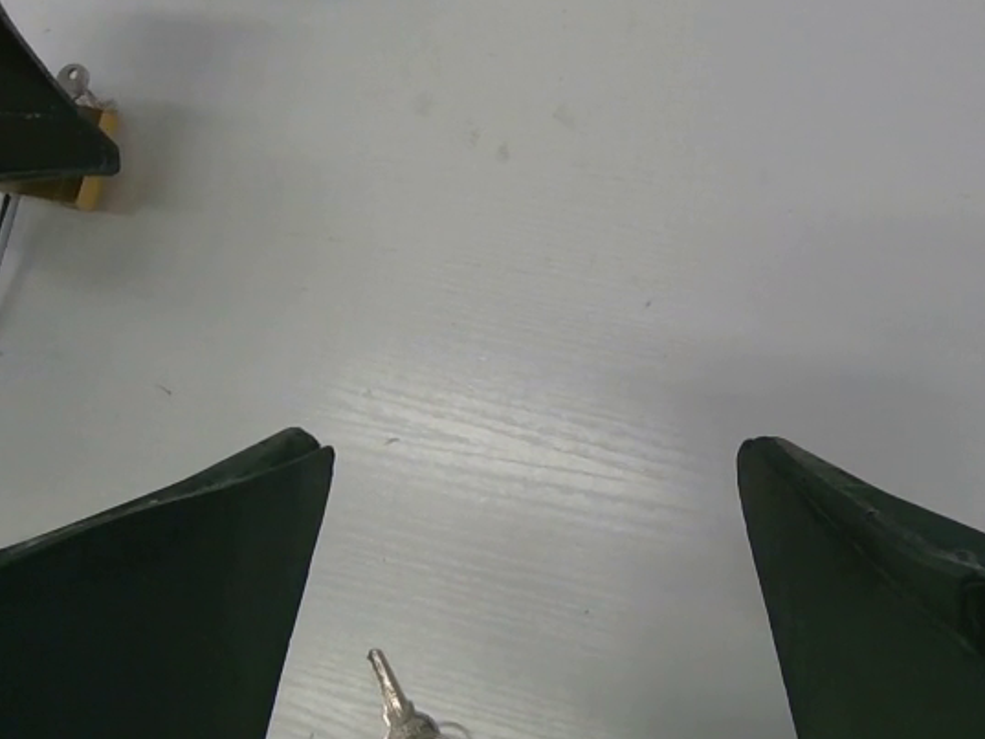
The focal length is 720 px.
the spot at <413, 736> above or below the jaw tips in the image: Below.
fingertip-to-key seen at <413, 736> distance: 166 mm.
